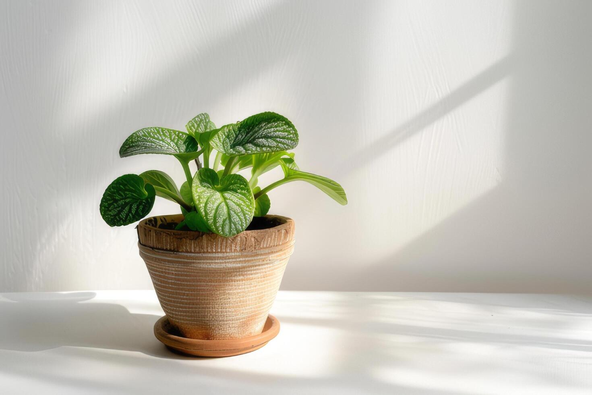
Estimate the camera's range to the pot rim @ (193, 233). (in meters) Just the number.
0.610
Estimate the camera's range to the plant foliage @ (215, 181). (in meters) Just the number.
0.612
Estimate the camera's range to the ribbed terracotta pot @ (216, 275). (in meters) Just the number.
0.617
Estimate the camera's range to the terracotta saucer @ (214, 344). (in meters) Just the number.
0.636
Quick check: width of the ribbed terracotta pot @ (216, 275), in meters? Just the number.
0.117
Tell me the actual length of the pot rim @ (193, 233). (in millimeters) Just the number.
145
